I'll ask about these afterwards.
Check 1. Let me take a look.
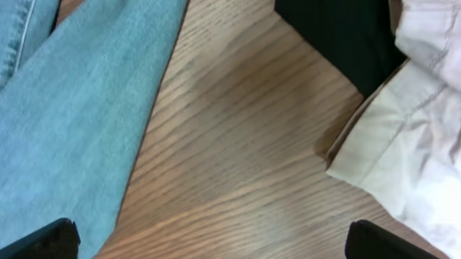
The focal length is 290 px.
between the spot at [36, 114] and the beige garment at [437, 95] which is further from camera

spot at [36, 114]

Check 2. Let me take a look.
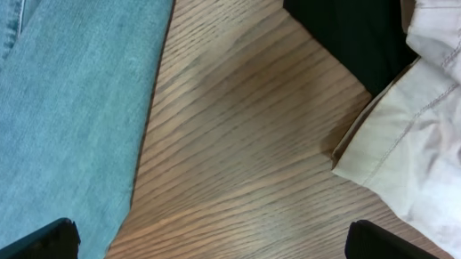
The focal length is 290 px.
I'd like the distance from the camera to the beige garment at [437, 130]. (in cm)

21.7

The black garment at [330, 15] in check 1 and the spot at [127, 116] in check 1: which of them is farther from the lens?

spot at [127, 116] in check 1

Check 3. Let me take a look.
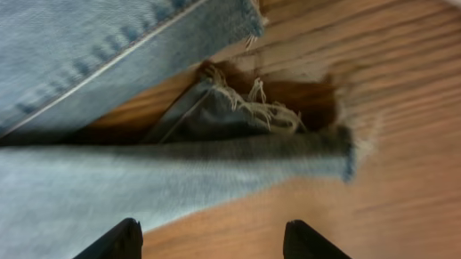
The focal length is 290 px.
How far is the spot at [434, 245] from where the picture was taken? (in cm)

22.5

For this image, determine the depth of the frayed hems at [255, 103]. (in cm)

14.5

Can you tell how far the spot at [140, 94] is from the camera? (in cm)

14.8

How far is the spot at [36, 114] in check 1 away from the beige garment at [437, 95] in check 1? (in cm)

31.7

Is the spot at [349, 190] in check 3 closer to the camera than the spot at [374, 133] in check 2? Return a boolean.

true

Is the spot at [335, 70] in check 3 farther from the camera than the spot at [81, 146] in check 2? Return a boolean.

false

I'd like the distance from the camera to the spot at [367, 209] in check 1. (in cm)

27.5

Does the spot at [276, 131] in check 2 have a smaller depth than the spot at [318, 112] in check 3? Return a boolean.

false

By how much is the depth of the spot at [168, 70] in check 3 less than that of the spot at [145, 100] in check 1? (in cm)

11.2

